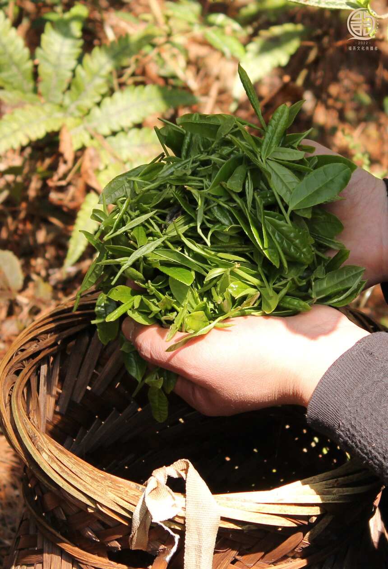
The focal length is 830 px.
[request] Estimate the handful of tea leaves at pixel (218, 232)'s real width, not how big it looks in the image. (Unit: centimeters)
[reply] 21.0 centimetres.
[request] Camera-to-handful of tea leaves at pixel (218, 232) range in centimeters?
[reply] 60.6 centimetres.
